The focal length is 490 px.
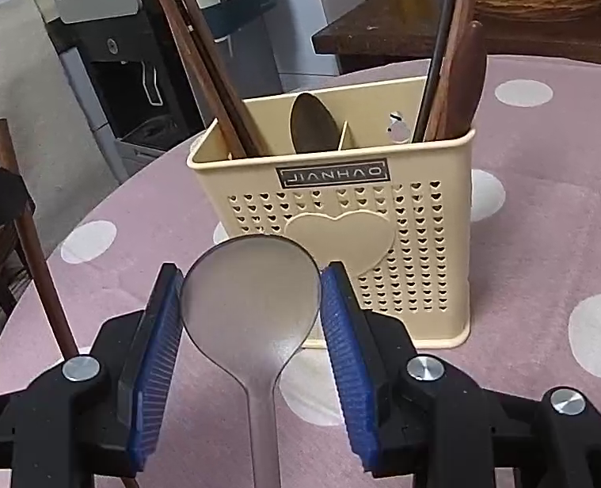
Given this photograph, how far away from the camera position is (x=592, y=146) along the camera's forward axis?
39.8 centimetres

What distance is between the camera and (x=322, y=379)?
0.307 metres

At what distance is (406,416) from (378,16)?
886 millimetres

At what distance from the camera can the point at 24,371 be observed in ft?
1.180

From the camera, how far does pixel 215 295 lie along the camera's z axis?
127 millimetres

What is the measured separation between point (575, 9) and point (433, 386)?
0.739 metres

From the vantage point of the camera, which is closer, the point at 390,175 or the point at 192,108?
the point at 390,175

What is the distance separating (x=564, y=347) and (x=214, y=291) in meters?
0.244

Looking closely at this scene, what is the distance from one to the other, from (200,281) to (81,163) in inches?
41.94

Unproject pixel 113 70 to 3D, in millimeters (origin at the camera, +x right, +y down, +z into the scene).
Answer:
(-412, -373, 968)

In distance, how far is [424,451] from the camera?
73 mm

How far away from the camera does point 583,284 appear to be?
299 millimetres

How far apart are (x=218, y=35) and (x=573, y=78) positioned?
570 millimetres

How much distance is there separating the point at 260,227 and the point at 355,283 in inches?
2.49

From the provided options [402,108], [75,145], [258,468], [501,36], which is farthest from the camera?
[75,145]

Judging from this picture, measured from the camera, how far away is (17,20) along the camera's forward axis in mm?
831

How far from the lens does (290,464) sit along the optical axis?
266mm

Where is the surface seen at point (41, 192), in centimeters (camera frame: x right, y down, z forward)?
(-58.7, -9.9, 99.5)

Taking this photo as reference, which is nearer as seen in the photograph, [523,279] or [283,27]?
[523,279]

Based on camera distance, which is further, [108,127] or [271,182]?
[108,127]

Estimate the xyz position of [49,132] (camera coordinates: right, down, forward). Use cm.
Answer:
(-56.0, -23.4, 96.5)

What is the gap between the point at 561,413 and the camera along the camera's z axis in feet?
0.234

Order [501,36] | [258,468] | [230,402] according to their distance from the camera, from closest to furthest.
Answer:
[258,468] → [230,402] → [501,36]
